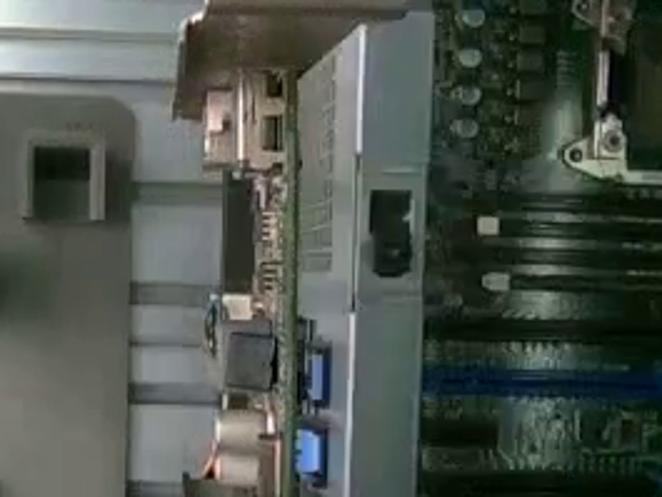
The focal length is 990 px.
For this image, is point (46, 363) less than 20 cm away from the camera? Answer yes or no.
no
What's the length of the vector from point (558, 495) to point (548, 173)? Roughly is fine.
around 12 cm
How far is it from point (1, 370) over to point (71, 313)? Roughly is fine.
around 4 cm
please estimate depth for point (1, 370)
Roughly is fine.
around 36 cm
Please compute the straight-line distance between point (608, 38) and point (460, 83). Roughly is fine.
around 6 cm
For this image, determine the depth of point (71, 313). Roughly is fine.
around 37 cm
